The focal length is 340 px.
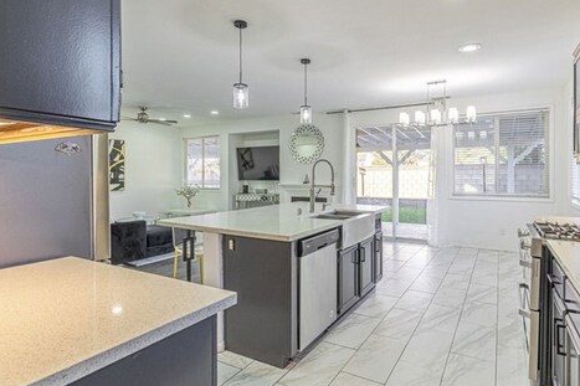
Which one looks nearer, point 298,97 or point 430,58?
point 430,58

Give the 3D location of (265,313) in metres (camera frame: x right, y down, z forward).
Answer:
(-0.16, 0.82, 2.42)

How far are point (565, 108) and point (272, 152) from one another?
5.59m

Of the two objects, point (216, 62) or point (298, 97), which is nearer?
point (216, 62)

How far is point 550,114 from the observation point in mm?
4686

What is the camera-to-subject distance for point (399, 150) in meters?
6.31

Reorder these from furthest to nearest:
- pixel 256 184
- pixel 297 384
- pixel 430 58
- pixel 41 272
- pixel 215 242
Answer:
pixel 256 184, pixel 430 58, pixel 215 242, pixel 297 384, pixel 41 272

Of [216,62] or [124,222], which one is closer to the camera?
[216,62]

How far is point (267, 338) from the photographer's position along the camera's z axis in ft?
7.96

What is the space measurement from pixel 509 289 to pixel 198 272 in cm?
367

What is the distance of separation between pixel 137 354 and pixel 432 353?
2.22 m

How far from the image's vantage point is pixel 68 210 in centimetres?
167

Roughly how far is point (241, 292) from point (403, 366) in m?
1.22

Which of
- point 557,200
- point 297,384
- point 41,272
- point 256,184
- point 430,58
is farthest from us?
point 256,184

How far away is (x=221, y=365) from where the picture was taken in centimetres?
244

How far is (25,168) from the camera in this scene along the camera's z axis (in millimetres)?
1540

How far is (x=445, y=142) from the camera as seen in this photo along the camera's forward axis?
18.3 ft

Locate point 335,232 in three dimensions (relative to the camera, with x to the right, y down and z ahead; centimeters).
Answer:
(39, 32, 281)

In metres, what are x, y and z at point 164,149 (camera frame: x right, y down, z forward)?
(-3.11, -1.12, 8.89)

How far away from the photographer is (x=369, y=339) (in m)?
2.68

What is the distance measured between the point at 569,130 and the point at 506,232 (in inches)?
69.4

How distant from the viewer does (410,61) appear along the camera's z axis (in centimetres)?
361

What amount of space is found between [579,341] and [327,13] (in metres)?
2.48
